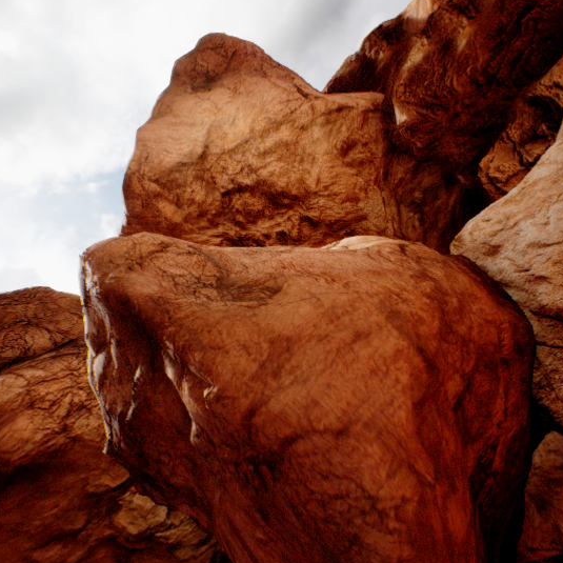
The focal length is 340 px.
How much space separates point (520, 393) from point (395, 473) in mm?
5659

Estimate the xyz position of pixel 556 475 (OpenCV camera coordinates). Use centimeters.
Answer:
(733, 517, 851)

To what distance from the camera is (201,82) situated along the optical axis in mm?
22061

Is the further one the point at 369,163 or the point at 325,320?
the point at 369,163

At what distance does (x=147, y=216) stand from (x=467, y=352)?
18335 mm

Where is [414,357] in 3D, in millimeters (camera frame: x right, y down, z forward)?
(1812, 1036, 4485)

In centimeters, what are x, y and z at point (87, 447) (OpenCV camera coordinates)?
(-719, 620, 1277)

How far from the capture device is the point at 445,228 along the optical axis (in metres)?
18.1

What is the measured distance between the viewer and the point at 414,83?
664 inches

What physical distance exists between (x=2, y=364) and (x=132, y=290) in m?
17.7

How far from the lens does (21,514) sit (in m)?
10.8

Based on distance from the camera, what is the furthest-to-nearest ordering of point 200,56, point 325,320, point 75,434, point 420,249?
point 200,56, point 75,434, point 420,249, point 325,320

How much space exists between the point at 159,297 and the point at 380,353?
3.44 m

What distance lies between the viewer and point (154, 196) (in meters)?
19.1

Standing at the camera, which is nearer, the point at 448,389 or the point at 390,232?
the point at 448,389

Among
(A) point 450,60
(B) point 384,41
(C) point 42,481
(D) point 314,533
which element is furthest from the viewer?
(B) point 384,41

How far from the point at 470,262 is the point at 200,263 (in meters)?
7.49

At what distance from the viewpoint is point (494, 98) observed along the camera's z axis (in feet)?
51.5

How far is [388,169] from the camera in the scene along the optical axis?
18475mm

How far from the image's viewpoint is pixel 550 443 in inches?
355

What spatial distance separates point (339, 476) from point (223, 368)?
180 centimetres

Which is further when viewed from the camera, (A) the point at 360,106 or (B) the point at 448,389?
(A) the point at 360,106

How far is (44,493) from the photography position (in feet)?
37.4
